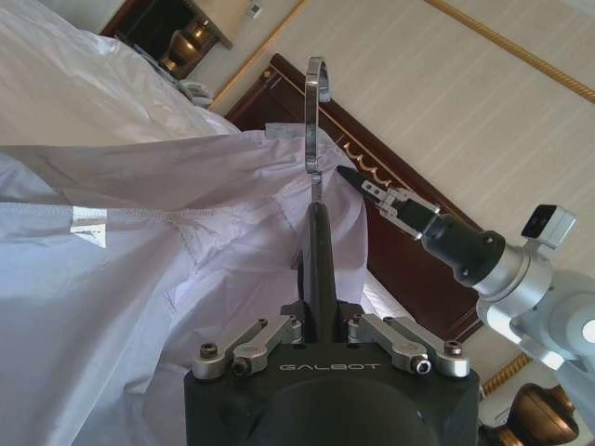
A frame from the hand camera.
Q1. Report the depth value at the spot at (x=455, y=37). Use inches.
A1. 78.4 in

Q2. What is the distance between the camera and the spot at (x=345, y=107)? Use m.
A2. 2.172 m

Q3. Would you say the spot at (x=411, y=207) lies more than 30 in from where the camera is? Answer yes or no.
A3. no

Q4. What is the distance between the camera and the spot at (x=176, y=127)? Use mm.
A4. 1188 mm

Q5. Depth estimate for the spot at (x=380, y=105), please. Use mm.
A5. 2087 mm

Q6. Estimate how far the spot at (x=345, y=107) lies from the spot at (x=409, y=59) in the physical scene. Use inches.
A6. 17.4 in

